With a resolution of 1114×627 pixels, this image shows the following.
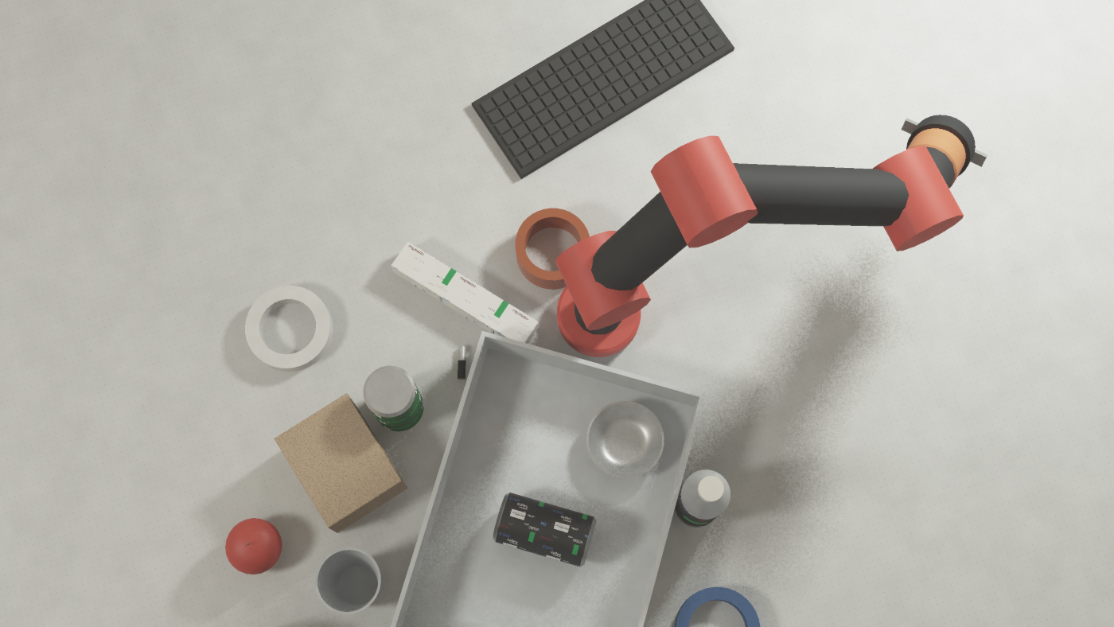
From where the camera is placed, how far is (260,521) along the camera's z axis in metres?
1.792

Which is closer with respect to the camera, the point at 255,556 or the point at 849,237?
the point at 255,556

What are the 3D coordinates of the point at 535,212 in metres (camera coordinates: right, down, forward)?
(-0.029, -0.136, 1.891)

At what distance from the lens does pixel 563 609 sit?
181.0 cm

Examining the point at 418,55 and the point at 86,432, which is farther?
the point at 418,55

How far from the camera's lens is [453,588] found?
1.817 m

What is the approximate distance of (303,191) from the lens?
194.8 cm

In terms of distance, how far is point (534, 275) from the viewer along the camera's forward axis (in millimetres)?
1870

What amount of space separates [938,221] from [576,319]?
502mm

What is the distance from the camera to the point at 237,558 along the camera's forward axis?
1.769m

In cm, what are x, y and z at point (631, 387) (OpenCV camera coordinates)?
(9.9, 9.8, 186.8)

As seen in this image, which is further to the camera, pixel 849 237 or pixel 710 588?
pixel 849 237

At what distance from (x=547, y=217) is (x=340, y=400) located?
36.8 cm

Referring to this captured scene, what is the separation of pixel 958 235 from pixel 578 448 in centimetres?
60.1

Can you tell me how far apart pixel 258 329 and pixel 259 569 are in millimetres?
319

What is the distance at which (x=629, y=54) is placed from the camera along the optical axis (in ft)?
6.492

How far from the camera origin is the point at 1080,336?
1.900 m

